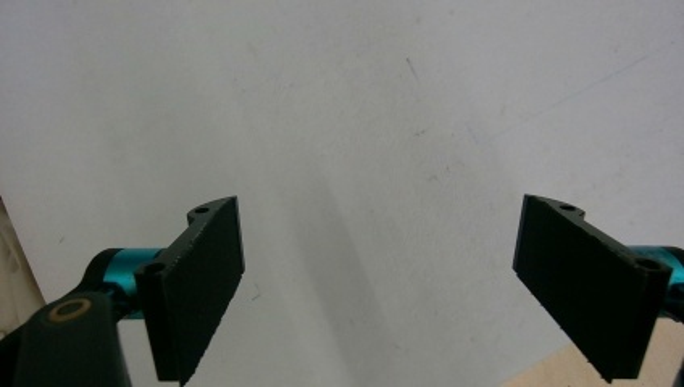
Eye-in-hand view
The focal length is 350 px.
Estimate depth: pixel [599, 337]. ~7.2cm
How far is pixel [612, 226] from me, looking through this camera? ~20.5cm
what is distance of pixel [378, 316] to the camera ~19.1cm
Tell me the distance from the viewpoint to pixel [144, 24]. ~20.5cm
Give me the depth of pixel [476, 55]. ~21.3cm
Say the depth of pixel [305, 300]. ~19.0cm
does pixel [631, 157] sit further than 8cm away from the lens yes
